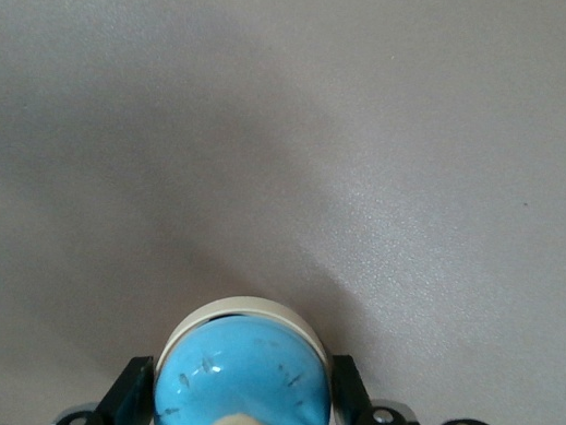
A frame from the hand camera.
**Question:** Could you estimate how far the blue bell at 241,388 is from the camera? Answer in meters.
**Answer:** 0.122 meters

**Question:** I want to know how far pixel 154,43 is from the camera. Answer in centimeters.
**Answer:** 14.5 centimeters

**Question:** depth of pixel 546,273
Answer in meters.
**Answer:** 0.161 meters

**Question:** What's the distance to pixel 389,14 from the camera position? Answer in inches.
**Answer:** 5.8 inches

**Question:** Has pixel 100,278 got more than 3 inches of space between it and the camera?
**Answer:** yep

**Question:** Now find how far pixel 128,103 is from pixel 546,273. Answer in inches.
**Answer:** 6.5 inches

